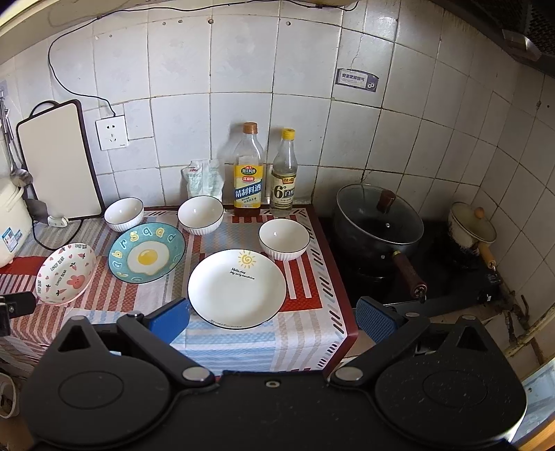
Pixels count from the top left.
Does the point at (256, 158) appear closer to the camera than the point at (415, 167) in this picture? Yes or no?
yes
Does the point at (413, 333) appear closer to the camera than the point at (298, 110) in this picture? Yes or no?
yes
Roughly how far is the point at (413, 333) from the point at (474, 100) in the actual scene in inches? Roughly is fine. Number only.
36
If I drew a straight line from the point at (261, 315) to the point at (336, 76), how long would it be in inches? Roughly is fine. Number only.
23
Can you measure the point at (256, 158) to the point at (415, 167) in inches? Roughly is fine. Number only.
21
